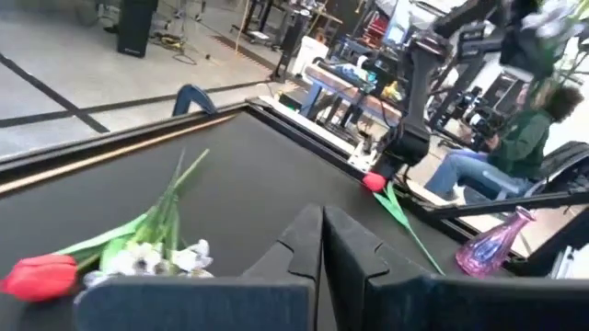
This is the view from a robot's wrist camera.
> dist the red rosebud at pixel x=41, y=275 to the purple vase at pixel x=493, y=243? A rough figure will do.
25 in
> Between the spot at pixel x=168, y=65 and the spot at pixel x=314, y=219, how far is it? A rough figure will do.
141 in
> how far apart the spot at pixel x=98, y=208 and the spot at pixel x=15, y=40
A rough figure will do.
116 in
> hey which is further back, the purple vase at pixel x=493, y=243 or the spot at pixel x=15, y=40
the spot at pixel x=15, y=40
> What is the depth value of the red rosebud at pixel x=41, y=275? A rough figure will do.
9 in
